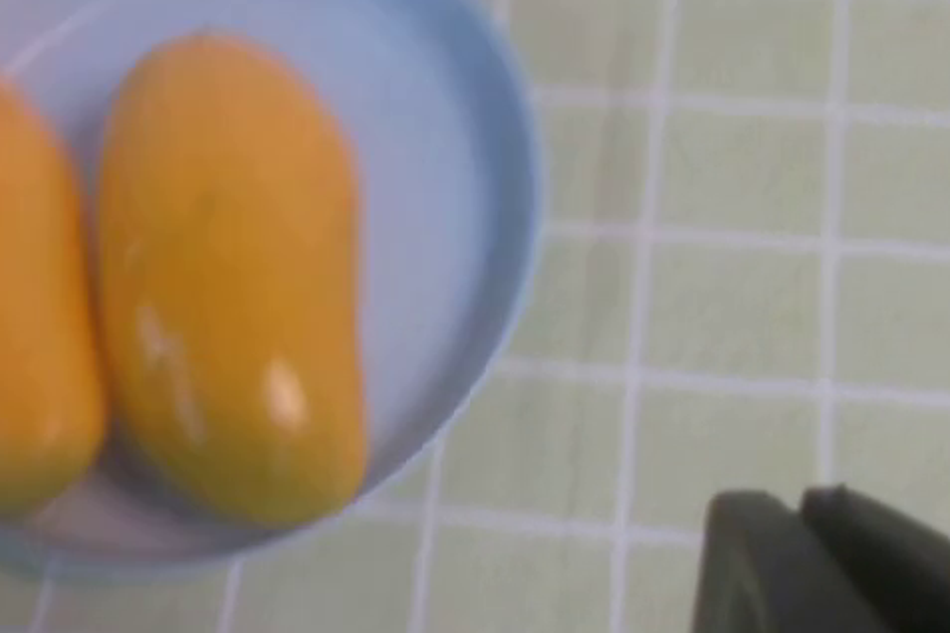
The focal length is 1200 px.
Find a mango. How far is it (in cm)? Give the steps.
Pixel: (230, 184)
Edge pixels: (223, 34), (235, 517)
Span in pixels = sqrt((235 - 223)^2 + (517 - 34)^2) = 483 px
Real span ≈ 12.7 cm
Depth = focal length * real span / span in pixels = 1200 * 12.7 / 483 = 31.6 cm
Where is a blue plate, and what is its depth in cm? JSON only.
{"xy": [411, 64], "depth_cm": 36.4}
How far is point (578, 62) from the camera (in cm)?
36.4
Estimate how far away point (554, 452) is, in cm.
32.5
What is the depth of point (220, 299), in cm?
28.5
